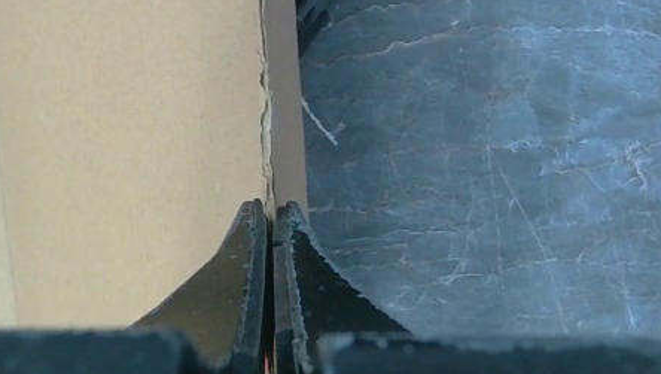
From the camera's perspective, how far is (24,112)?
25.7 centimetres

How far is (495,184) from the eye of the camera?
0.323m

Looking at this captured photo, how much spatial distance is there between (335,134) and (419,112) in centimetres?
4.3

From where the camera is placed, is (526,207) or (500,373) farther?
(526,207)

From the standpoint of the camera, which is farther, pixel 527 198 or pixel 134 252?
pixel 527 198

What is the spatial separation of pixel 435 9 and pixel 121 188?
0.617 feet

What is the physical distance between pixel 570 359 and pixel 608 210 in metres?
0.312

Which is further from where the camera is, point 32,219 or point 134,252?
point 32,219

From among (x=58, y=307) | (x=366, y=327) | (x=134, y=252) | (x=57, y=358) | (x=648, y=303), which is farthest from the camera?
(x=648, y=303)

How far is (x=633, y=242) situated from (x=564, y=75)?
0.087 metres

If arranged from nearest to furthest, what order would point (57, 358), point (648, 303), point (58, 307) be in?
point (57, 358)
point (58, 307)
point (648, 303)

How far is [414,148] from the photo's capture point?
324 millimetres

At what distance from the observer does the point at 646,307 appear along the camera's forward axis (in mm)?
320

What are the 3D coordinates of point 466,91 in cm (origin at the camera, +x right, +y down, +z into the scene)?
(6.8, -4.8, 32.6)

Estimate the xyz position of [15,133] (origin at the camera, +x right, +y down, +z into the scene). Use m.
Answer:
(-0.134, -0.023, 0.262)

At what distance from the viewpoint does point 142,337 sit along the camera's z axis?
34 millimetres

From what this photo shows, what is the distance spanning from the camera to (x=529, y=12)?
0.329 m

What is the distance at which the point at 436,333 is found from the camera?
0.318 meters

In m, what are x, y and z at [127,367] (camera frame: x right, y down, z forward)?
(-0.010, 0.009, 0.033)

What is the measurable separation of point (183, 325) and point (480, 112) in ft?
0.882

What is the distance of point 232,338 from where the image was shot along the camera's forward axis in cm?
7.6

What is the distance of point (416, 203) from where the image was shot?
1.058 feet
